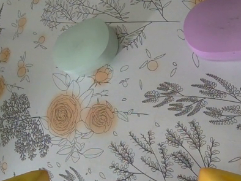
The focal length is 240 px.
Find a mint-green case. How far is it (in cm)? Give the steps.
Location: (85, 46)
Edge pixels: (55, 64), (116, 30)
Apparent size = √((116 - 55)² + (64 - 30)²) = 70 px
True size ≈ 6.1 cm
Distance from the camera = focal length × true size / apparent size = 240 × 6.1 / 70 = 20.9 cm
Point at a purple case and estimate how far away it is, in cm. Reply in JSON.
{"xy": [232, 26], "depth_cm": 15.2}
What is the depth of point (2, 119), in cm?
26.6
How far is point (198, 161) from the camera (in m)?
0.17
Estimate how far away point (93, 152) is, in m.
0.21
